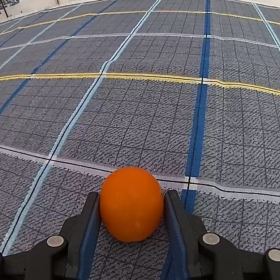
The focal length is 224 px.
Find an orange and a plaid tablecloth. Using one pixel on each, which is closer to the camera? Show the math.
Orange: pixel (130, 203), depth ≈ 10.6 cm
Plaid tablecloth: pixel (243, 112), depth ≈ 16.9 cm
Depths: 10.6 < 16.9
Closer to the camera: orange
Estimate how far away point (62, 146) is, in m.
0.17
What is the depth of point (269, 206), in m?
0.12
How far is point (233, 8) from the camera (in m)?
0.34
